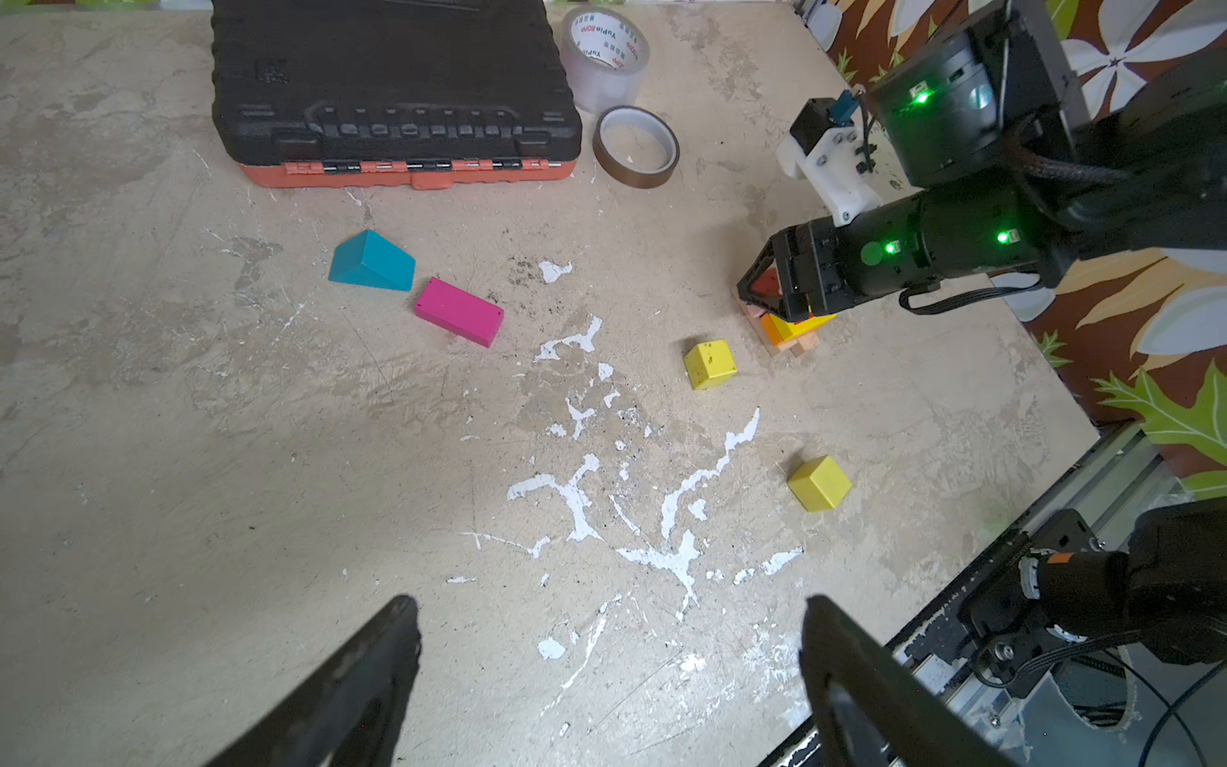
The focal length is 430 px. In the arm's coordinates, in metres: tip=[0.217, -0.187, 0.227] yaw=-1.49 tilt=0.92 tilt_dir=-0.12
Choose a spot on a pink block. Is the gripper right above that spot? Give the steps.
Pink block: pixel (449, 307)
Spot straight below the gripper: (521, 604)
Error right in the picture ≈ -0.071 m
Error up in the picture ≈ 0.191 m
Picture right, in the arm's axes = (cos(yaw), sin(yaw)) = (cos(-1.49), sin(-1.49)) = (0.081, -0.997)
Picture up, in the arm's axes = (-sin(yaw), cos(yaw)) = (0.997, 0.081)
Move = error right · picture right + error up · picture up = -0.071 · (0.081, -0.997) + 0.191 · (0.997, 0.081) = (0.185, 0.086) m
Target = tip + move = (0.217, -0.187) + (0.185, 0.086) = (0.402, -0.101) m
Length of the move = √(0.185² + 0.086²) = 0.204 m
Lined up (within 0.02 m)? 0.204 ≥ 0.02, so no
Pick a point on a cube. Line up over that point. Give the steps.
Cube: pixel (820, 483)
Spot straight below the gripper: (521, 604)
Error right in the picture ≈ 0.230 m
Error up in the picture ≈ 0.080 m
Picture right, in the arm's axes = (cos(yaw), sin(yaw)) = (cos(-1.49), sin(-1.49)) = (0.081, -0.997)
Picture up, in the arm's axes = (-sin(yaw), cos(yaw)) = (0.997, 0.081)
Move = error right · picture right + error up · picture up = 0.230 · (0.081, -0.997) + 0.080 · (0.997, 0.081) = (0.098, -0.223) m
Target = tip + move = (0.217, -0.187) + (0.098, -0.223) = (0.315, -0.410) m
Length of the move = √(0.098² + (-0.223)²) = 0.244 m
Lined up to begin with (within 0.02 m)? 0.244 ≥ 0.02, so no
